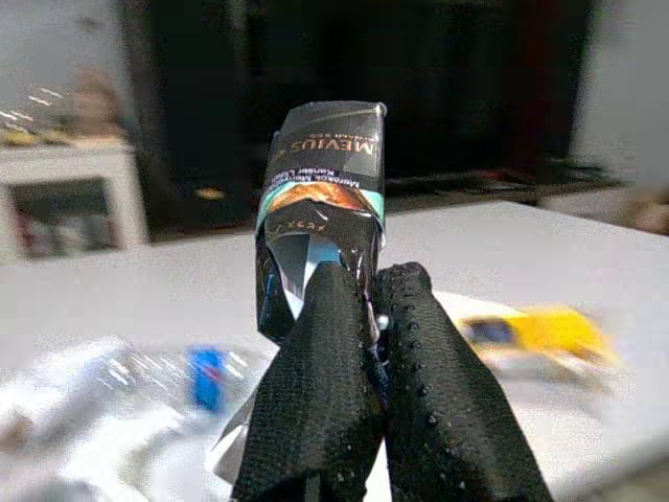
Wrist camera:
distance camera the point at (284, 289)
Tell me briefly.

Maybe 11.5cm.

Is the gap between the camera and the point at (612, 431) smaller than 50cm?

yes

Checking: how far is the point at (409, 389) from my camera right now? Answer in a sentence.

I'd estimate 6.4cm.

What's the depth of the point at (298, 248) in this frame? Tell me briefly.

Roughly 11.8cm.

Guess how far the point at (130, 391) is from the lens. Answer in a sentence.

I'd say 29.5cm.

whether the point at (598, 460) is farther from the viewer than the point at (291, 135)

yes

